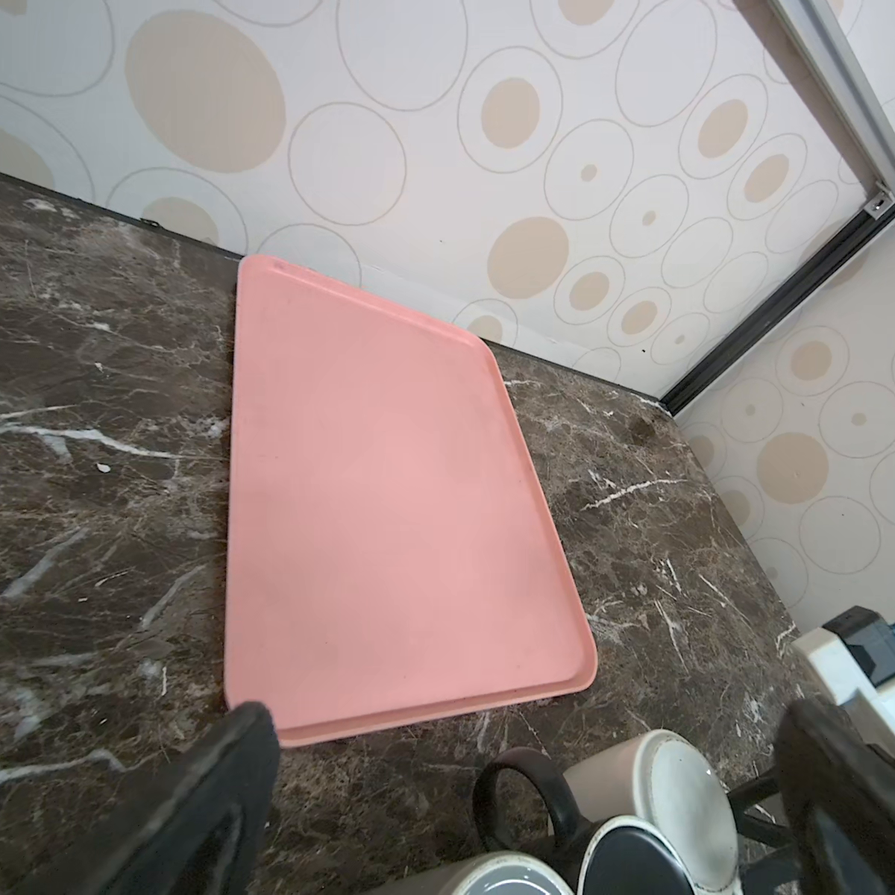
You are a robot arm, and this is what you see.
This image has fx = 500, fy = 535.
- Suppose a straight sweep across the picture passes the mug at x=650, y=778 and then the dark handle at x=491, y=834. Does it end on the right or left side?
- left
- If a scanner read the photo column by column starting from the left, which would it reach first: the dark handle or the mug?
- the dark handle
